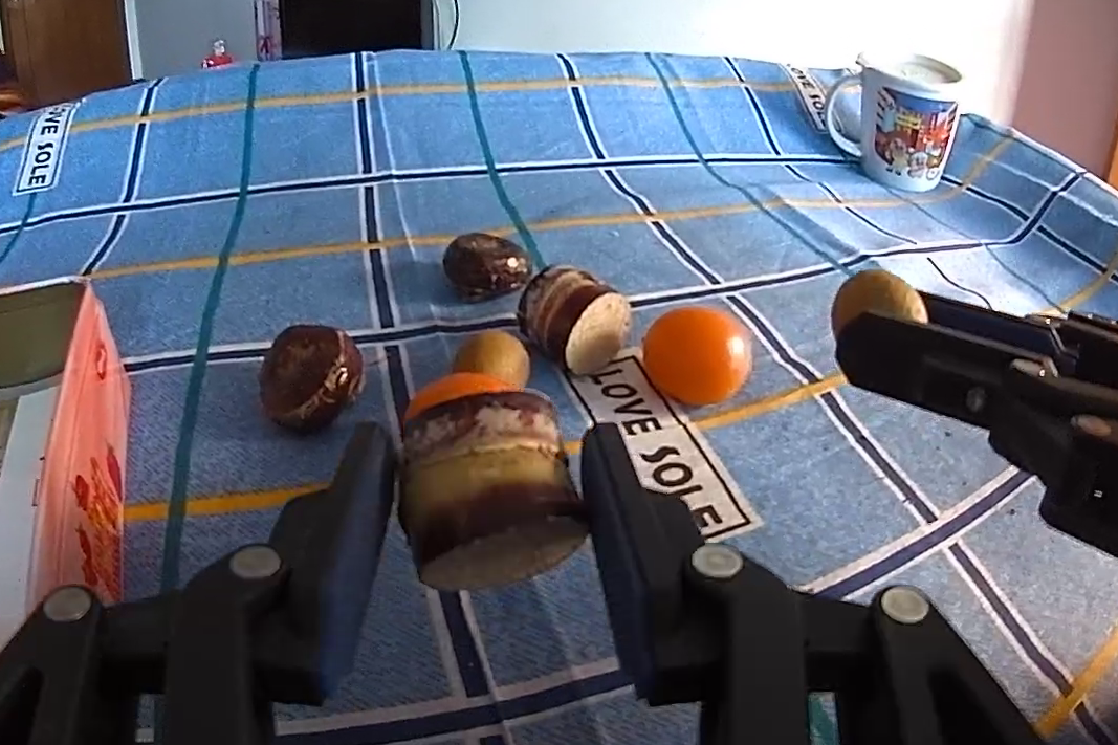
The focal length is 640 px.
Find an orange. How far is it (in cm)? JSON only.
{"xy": [699, 354], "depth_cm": 21.1}
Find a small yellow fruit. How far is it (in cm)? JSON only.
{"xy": [489, 354], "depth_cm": 21.1}
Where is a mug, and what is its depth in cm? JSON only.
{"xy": [908, 99], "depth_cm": 38.9}
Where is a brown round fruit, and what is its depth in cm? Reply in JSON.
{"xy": [314, 368], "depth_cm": 20.1}
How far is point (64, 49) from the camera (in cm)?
333.0
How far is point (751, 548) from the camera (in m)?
0.164
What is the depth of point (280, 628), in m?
0.069
